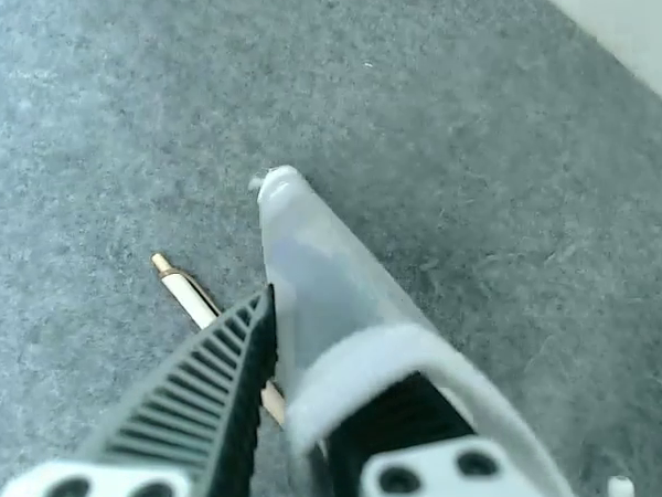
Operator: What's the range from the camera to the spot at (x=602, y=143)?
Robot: 336 mm.
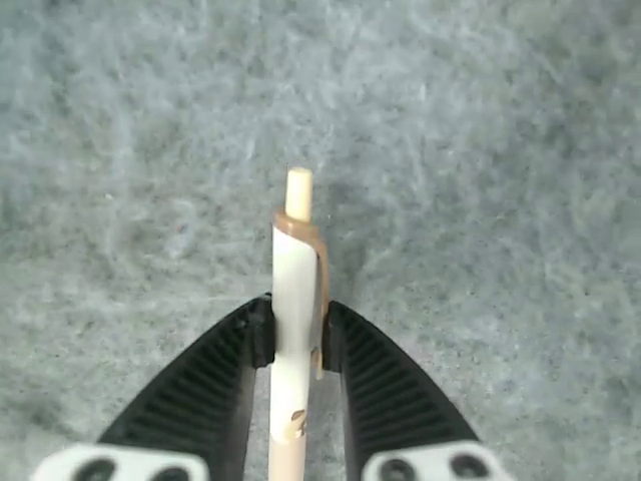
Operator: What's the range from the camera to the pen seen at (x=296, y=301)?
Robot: 119 mm.
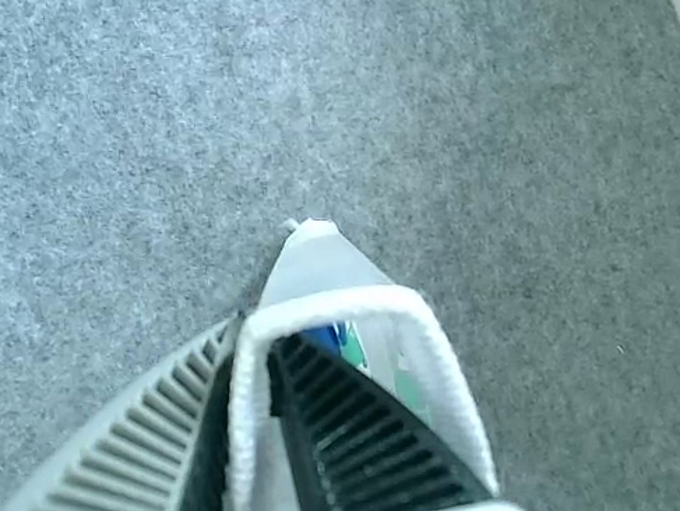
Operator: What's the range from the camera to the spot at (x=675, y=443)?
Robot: 337 mm.
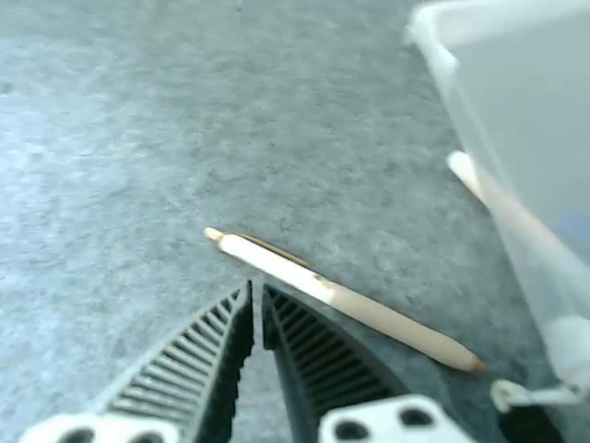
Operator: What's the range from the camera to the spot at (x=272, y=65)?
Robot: 251 mm.
